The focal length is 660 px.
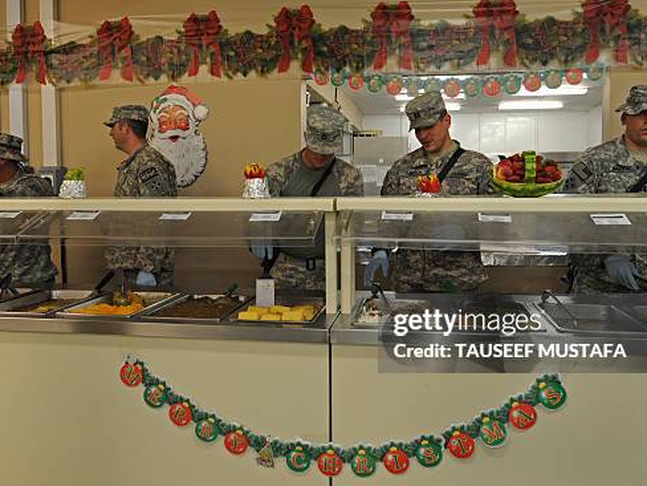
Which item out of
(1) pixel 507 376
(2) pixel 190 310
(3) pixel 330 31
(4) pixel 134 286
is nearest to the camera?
(1) pixel 507 376

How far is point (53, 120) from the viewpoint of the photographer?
414 cm

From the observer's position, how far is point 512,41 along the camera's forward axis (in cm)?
352

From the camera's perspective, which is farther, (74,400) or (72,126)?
(72,126)

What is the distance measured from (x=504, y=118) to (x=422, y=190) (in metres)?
1.81

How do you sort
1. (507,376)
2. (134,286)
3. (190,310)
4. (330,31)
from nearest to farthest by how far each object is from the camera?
(507,376), (190,310), (134,286), (330,31)

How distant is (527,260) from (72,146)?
2853 mm

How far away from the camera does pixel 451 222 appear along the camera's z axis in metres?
2.26

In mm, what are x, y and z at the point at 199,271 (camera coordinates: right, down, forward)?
(-769, 177, 4089)

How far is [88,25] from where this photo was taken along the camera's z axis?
405 centimetres

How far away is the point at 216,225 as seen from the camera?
7.91 ft

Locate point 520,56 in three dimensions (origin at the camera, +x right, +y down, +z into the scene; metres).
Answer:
(1.03, -0.98, 3.52)

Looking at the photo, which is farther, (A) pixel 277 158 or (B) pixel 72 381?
(A) pixel 277 158

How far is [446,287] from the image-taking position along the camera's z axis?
301 cm

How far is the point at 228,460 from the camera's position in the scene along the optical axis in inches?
86.8

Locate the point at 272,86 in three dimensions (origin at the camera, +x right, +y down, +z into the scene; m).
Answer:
(-0.30, -0.91, 3.87)

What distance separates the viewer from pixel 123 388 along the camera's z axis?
89.6 inches

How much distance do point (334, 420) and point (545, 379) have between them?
2.18ft

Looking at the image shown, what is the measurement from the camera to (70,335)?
231cm

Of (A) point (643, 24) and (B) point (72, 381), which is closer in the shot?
(B) point (72, 381)

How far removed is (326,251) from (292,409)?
0.54 m

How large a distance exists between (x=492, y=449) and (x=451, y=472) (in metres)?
0.15

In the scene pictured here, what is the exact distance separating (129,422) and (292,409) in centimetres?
59
